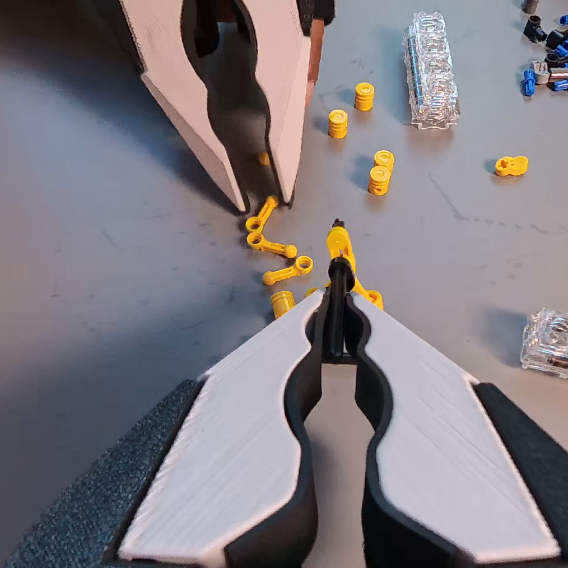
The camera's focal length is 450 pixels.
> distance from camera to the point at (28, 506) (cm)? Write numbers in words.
sixteen centimetres
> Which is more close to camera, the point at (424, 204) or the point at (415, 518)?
the point at (415, 518)
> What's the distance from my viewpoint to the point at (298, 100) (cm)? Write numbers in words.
twenty centimetres
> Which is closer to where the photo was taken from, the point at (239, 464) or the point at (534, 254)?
the point at (239, 464)
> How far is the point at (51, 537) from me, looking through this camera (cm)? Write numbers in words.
seven centimetres
